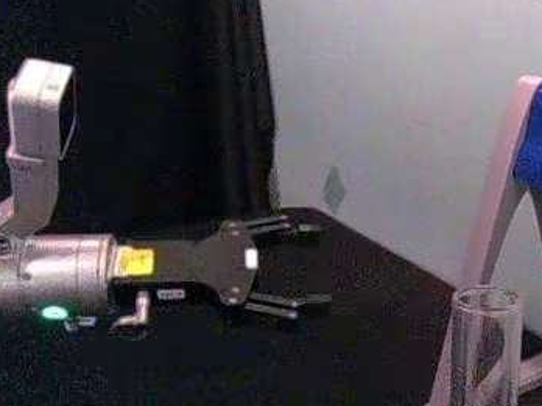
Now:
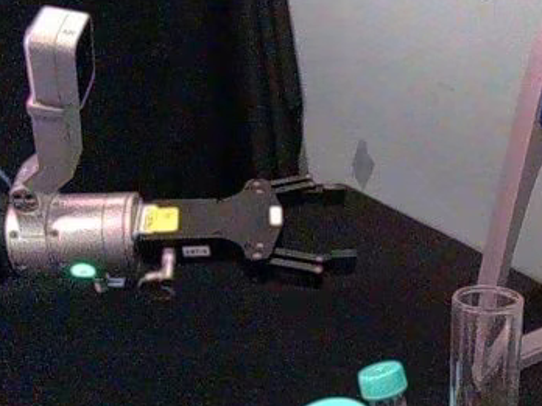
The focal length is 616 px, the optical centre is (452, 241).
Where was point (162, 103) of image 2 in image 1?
[132, 123]
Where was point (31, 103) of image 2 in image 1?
[11, 153]
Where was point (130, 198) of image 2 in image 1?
[104, 241]
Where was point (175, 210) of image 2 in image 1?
[150, 253]
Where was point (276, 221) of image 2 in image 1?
[252, 264]
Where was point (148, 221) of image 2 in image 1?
[123, 264]
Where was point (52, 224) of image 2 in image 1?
[25, 267]
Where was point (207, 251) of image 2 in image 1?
[182, 294]
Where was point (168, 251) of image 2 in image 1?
[143, 294]
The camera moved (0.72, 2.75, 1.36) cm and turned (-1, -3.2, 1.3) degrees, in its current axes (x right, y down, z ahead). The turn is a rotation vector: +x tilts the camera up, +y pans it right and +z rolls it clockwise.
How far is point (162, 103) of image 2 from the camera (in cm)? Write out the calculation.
In image 1: (132, 123)
Lens distortion: small
Corrected for the turn = (132, 123) rotated by (1, 3.2, -1.3) degrees = (171, 122)
Disparity in y = 122 - 103 = 19 px
Pixels from centre = 122 - 241 = -119 px
Depth = (focal length * move down - pixels from centre * move ahead) / disparity = (616 * 2.75 - (-119) * 1.36) / 19 = (1694 - (-161.84)) / 19 = 1855.84 / 19 = 97.7 cm
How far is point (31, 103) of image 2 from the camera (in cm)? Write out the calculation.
In image 1: (11, 153)
Lens distortion: too large to triangulate
Depth by eye: about 33.9 cm
